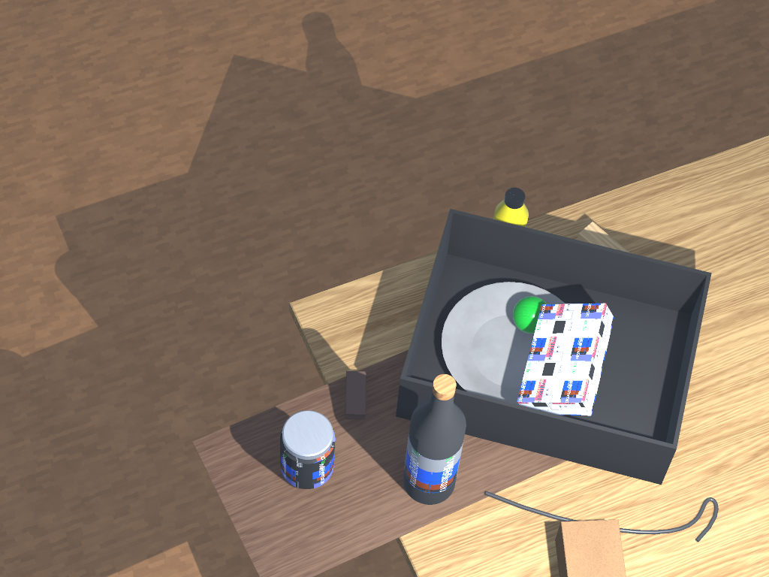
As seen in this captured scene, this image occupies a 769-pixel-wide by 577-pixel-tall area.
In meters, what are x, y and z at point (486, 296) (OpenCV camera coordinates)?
(0.155, 0.012, 2.745)

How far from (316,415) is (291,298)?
116.9 cm

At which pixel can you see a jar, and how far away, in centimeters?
(307, 449), 250.0 centimeters

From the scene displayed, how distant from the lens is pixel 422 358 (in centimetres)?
270.5

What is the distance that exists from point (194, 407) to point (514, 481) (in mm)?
1090

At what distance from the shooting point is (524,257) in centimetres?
275.3

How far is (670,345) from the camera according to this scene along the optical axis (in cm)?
273.7

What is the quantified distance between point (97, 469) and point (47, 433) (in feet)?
0.411

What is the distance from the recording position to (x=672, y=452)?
99.57 inches

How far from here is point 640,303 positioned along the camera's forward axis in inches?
109.16

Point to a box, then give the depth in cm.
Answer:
(566,358), 260.3 cm

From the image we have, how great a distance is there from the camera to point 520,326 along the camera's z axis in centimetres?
270.3

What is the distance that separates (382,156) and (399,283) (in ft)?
3.714

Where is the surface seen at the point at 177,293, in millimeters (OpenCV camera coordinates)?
(-423, 10, 3676)

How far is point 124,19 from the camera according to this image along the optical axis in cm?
403.1

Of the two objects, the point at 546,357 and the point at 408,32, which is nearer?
the point at 546,357

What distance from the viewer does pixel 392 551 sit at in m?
3.411

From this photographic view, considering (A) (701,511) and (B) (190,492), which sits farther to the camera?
(B) (190,492)

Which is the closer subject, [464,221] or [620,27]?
[464,221]
